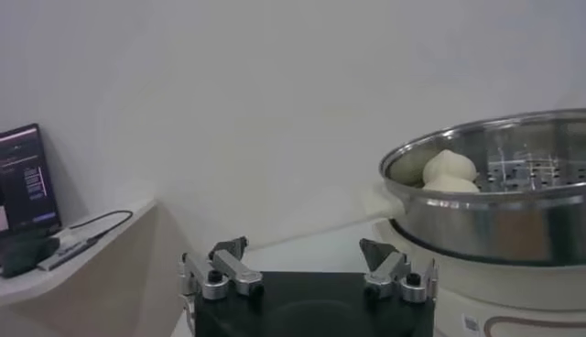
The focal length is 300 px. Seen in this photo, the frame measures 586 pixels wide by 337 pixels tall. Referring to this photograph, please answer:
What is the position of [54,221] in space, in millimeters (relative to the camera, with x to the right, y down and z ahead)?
(-565, 121, 701)

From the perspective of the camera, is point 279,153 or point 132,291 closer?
point 279,153

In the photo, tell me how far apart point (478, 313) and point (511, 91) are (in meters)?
0.53

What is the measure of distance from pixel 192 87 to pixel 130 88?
0.477 feet

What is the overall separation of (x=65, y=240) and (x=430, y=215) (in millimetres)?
628

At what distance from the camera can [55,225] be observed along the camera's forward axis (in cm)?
69.6

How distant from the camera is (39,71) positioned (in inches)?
26.82

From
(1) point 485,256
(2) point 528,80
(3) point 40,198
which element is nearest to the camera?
(1) point 485,256

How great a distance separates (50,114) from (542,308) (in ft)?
3.13

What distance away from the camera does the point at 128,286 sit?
32.32 inches

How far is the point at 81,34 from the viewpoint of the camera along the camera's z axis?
0.66 m

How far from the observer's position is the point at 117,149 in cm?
72.1

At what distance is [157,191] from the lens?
0.74 metres

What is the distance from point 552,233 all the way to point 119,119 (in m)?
0.80

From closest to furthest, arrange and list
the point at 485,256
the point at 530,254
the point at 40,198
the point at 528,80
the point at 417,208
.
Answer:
1. the point at 530,254
2. the point at 485,256
3. the point at 417,208
4. the point at 528,80
5. the point at 40,198

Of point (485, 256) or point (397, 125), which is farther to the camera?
point (397, 125)

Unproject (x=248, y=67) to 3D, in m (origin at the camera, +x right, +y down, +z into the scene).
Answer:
(-0.101, -0.226, 0.664)

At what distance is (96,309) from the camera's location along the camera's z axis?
2.767ft

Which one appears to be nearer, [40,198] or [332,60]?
[332,60]

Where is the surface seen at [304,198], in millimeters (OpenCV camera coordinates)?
(24, 69, 734)

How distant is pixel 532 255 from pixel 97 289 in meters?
0.98

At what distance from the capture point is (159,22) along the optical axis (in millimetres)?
648

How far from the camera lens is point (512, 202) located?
26.7 centimetres
